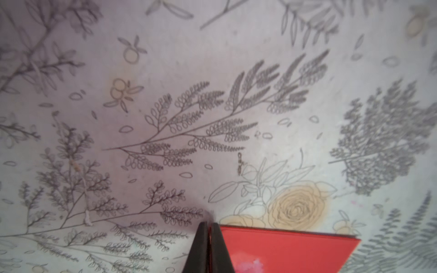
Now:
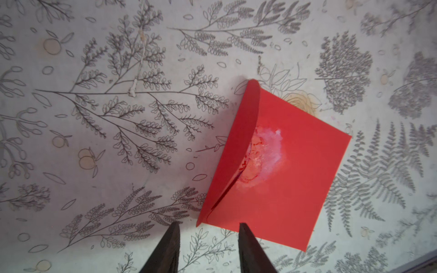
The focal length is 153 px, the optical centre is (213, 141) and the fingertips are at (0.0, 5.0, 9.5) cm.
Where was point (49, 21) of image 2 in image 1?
out of view
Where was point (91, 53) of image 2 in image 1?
[28, 196]
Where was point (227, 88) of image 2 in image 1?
[198, 198]
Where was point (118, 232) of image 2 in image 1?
out of view
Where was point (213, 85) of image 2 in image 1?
[179, 199]
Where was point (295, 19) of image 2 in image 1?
[297, 87]
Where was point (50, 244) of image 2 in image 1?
out of view
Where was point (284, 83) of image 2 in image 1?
[279, 177]
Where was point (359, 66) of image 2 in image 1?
[413, 130]
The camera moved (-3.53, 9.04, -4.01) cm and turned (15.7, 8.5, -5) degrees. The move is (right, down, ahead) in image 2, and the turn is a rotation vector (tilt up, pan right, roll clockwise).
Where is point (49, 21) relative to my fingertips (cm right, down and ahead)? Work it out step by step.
Same point in image 1: out of view, so can't triangulate
Depth ≈ 9.2 cm
Right of the camera ≈ -9.9 cm
Down from the camera ≈ -6.8 cm
Offset = (right, down, depth) − fingertips = (-9.9, -6.8, 9.2) − (0.0, 5.0, 9.5) = (-9.9, -11.8, -0.3) cm
Between the fingers? no
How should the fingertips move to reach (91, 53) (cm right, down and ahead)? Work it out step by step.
Same point in image 1: (28, 196)
Lens distortion: small
Corrected for the turn = (28, 196) rotated by (-15.7, -8.5, 5) degrees = (-91, 247)
Disparity in y = 247 − 53 = 194 px
Pixels from centre = 247 − 141 = 106 px
Depth = (focal length × move down − pixels from centre × move ahead) ÷ disparity = (153 × 9.04 − 106 × (-4.01)) ÷ 194 = (1383.12 − (-425.06)) ÷ 194 = 1808.18 ÷ 194 = 9.3 cm
Right of the camera ≈ -7.4 cm
Down from the camera ≈ -5.1 cm
Offset = (right, down, depth) − fingertips = (-7.4, -5.1, 9.3) − (0.0, 5.0, 9.5) = (-7.4, -10.1, -0.2) cm
Between the fingers? no
